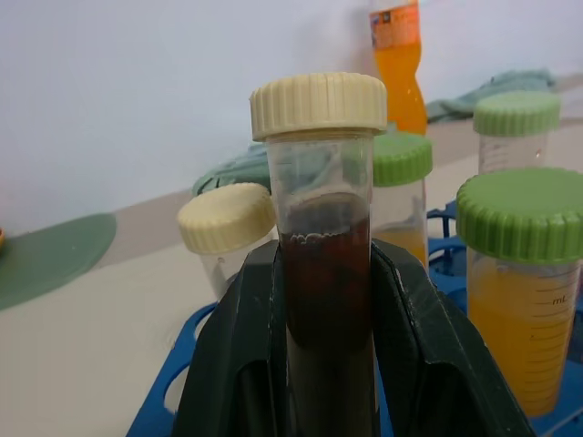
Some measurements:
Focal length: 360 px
Any idea how far the cream cap at column 318, row 105 is from the spot at column 313, row 253? Report lengths in centimeters. Return JSON. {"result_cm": 3.2}
How much is the distance from the spot at column 522, row 312 to the spot at column 377, row 356? Report lengths in centimeters. Return JSON. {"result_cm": 4.6}
The spot at column 410, row 33 and the spot at column 506, row 121: distance? Report lengths in centimeters. Return JSON. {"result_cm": 34.7}
